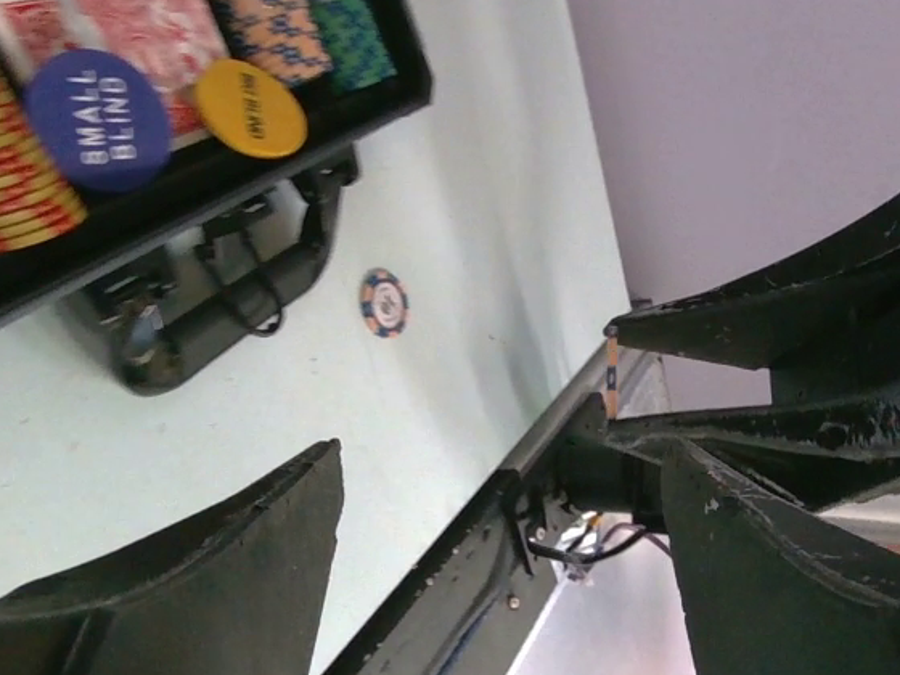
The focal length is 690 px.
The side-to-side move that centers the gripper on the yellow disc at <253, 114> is 10.5 cm to the left.
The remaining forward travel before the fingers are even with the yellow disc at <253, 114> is 18.6 cm.
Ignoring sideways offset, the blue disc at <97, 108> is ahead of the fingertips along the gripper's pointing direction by 14.0 cm.
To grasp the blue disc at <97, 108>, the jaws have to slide left.
